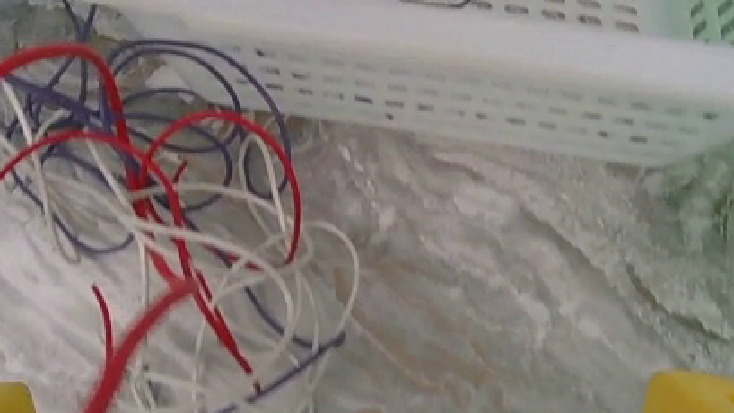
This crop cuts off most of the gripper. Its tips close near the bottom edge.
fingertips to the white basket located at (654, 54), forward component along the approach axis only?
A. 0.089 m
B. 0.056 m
A
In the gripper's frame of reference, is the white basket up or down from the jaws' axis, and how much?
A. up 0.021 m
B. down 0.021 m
A
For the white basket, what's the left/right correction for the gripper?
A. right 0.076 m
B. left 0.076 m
A
